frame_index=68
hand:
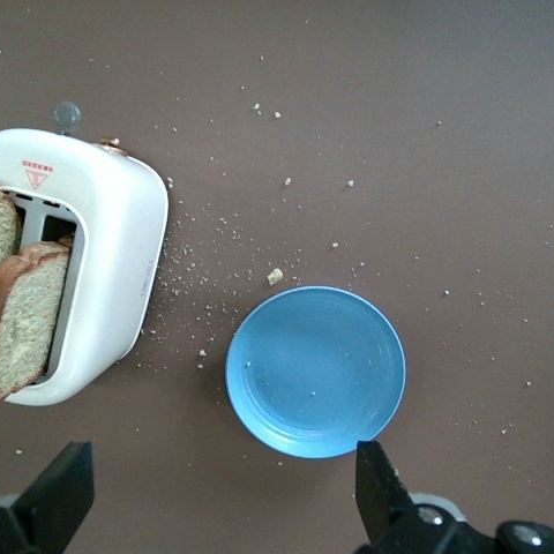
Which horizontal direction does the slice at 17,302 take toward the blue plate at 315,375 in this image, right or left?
right

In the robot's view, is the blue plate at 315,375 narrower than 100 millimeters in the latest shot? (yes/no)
No.

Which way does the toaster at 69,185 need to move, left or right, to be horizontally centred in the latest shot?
right

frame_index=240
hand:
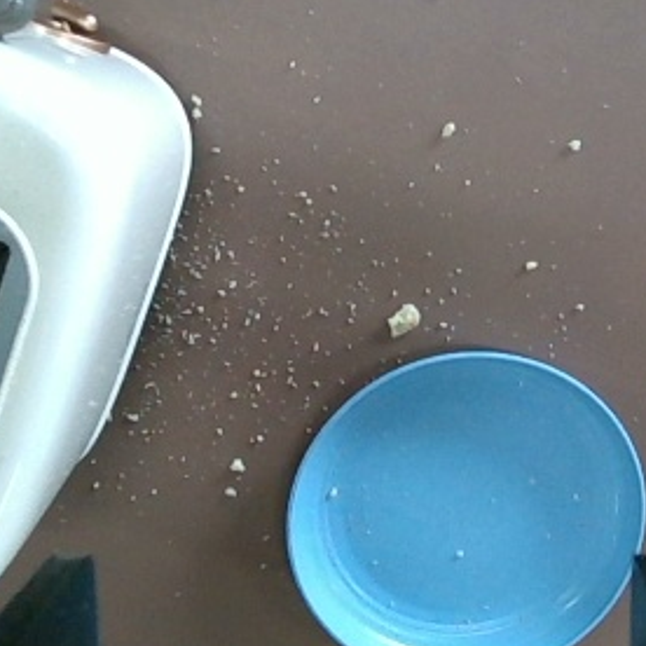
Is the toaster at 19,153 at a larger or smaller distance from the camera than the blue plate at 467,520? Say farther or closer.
closer

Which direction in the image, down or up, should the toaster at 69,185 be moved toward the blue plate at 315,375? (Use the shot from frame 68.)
down

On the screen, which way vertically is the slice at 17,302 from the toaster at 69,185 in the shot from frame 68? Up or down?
down

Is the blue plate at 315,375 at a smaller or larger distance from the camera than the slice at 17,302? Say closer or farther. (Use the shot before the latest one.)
farther

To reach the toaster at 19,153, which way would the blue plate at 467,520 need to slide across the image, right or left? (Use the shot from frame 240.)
left

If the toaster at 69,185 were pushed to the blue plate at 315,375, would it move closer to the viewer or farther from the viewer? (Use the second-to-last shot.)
farther

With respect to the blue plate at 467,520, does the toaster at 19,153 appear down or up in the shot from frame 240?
up

